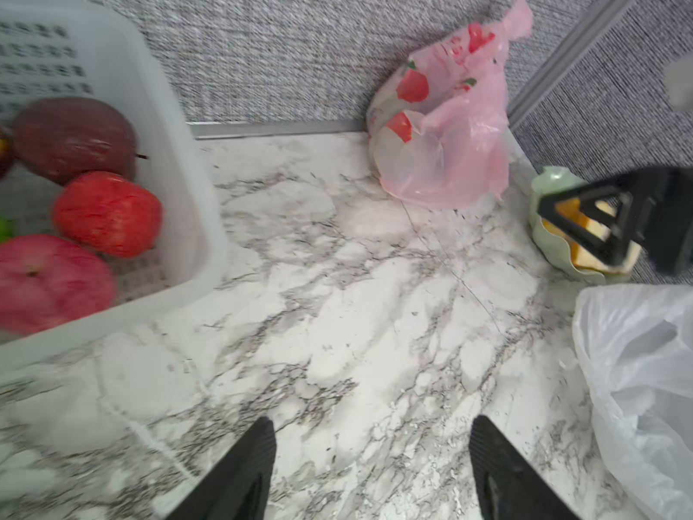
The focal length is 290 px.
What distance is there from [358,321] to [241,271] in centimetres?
13.7

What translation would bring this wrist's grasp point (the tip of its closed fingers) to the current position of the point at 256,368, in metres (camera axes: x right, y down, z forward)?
(-0.092, 0.045, 0.189)

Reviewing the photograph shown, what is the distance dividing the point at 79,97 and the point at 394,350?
366 mm

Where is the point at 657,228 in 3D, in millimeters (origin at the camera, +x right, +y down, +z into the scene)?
(204, -19, 175)

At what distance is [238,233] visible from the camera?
332mm

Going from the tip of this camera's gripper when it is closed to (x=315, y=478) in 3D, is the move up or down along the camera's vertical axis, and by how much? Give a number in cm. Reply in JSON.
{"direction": "down", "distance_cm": 13.2}

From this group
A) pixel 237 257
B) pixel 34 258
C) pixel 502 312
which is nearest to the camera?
pixel 34 258

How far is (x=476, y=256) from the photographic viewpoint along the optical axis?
43.7cm

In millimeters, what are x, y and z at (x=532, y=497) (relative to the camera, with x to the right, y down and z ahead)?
(40, 48, 58)

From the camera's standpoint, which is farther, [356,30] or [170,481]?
[356,30]

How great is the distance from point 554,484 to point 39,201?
0.599 meters

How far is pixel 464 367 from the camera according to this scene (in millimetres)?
352

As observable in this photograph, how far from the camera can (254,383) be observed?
277mm

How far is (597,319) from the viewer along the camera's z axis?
385mm

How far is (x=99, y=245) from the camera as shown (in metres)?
0.235

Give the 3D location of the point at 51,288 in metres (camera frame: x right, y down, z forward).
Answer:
(-0.189, 0.017, 0.202)

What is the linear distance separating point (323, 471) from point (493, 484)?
23.8 cm

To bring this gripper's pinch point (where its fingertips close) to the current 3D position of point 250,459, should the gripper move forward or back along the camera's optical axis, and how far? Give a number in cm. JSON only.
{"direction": "back", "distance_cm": 1.8}

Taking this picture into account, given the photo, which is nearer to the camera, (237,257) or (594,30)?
(237,257)

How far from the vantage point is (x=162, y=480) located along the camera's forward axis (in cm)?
23.2

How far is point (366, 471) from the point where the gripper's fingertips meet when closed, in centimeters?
22.8

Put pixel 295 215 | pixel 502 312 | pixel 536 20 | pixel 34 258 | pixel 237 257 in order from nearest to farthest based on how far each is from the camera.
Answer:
1. pixel 34 258
2. pixel 237 257
3. pixel 295 215
4. pixel 502 312
5. pixel 536 20

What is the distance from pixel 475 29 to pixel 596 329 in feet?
1.338

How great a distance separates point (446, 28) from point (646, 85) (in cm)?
37.9

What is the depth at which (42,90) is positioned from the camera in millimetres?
278

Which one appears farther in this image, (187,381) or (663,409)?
(663,409)

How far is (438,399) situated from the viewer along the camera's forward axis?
32.6 centimetres
